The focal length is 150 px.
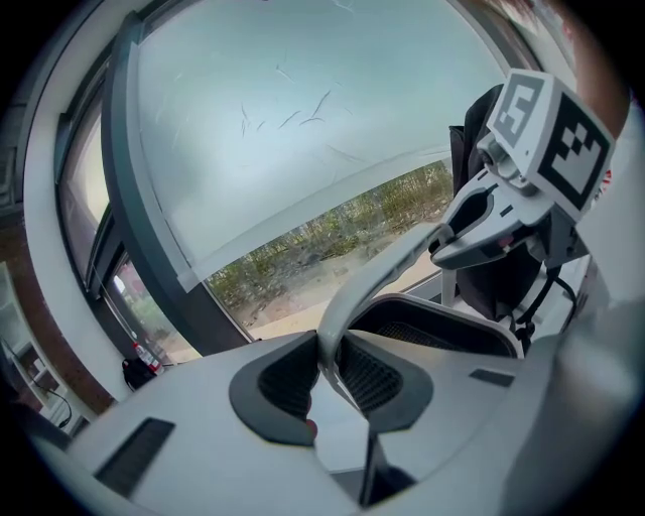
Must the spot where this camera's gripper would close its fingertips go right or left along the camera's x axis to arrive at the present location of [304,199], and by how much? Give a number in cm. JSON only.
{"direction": "left", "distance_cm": 5.0}

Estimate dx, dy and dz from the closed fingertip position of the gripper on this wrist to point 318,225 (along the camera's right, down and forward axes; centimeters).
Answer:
(-2.0, -12.9, 25.5)

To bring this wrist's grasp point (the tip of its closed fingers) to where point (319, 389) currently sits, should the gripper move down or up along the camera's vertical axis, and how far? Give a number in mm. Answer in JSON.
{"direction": "down", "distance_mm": 278}

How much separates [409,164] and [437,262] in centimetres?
29.8

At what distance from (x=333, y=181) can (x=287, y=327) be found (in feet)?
1.45

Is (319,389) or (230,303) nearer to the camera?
(319,389)

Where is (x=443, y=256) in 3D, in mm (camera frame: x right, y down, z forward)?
(120, 0, 130)

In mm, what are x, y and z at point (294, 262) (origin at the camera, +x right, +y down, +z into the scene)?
(-76, 17, 394)

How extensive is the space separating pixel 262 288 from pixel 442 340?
430mm

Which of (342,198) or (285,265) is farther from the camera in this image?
(285,265)

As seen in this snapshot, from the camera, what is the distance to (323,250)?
0.39 m

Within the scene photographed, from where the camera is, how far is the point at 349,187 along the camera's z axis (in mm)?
321

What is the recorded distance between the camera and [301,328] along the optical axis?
0.46 meters

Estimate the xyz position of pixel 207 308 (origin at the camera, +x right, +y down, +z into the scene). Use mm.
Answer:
(-327, 148, 354)

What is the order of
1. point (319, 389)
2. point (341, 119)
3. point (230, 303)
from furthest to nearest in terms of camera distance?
point (230, 303)
point (319, 389)
point (341, 119)

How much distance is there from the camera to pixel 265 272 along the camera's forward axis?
1.302 feet

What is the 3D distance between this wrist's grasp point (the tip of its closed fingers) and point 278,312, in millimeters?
382

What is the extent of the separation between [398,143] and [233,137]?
0.39 metres

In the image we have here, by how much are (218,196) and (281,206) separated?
16.1cm

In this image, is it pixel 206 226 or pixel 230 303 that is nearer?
pixel 206 226

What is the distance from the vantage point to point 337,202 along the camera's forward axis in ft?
1.08

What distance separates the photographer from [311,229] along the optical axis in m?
0.37

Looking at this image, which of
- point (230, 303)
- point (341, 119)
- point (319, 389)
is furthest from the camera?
point (230, 303)

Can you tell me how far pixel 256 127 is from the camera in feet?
0.86

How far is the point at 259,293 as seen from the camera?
416 mm

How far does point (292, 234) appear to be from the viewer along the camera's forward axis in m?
0.37
